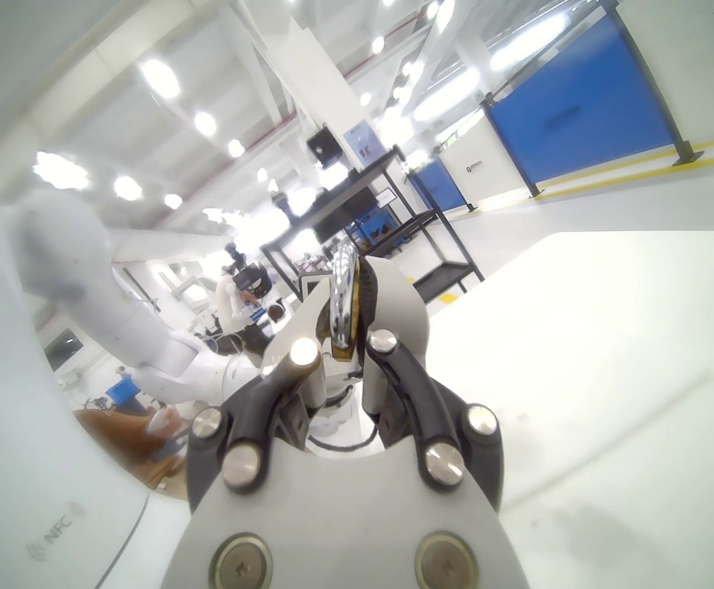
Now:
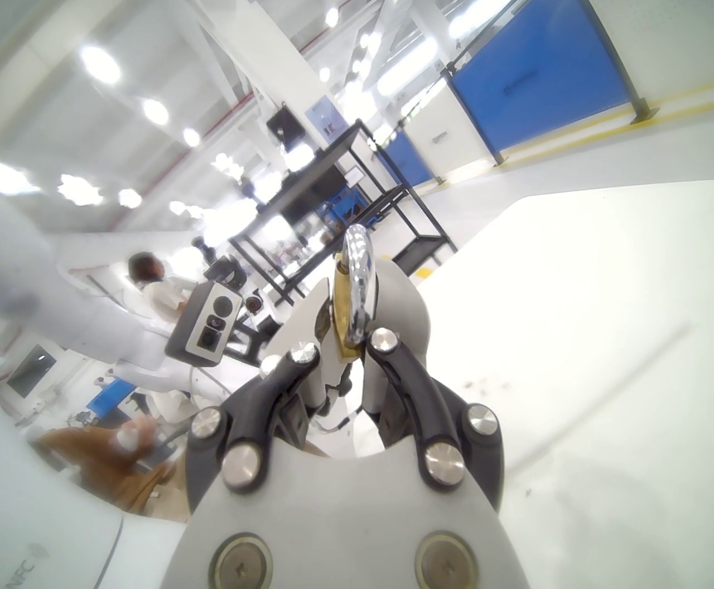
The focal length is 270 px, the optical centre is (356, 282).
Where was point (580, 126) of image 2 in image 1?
[620, 164]
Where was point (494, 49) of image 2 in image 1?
[535, 84]
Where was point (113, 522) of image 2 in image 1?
[140, 496]
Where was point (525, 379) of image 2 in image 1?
[543, 413]
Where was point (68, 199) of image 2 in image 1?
[118, 197]
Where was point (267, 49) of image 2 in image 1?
[314, 74]
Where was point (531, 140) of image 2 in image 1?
[568, 174]
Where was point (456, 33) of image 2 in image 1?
[498, 66]
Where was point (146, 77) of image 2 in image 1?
[201, 91]
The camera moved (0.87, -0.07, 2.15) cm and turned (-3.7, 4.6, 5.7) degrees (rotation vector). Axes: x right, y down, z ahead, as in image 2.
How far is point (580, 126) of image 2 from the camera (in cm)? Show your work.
In image 1: (620, 164)
Lens distortion: too large to triangulate
Depth ~ 201.0 cm
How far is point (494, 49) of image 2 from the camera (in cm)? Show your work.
In image 1: (535, 84)
Lens distortion: too large to triangulate
Depth ~ 205.4 cm
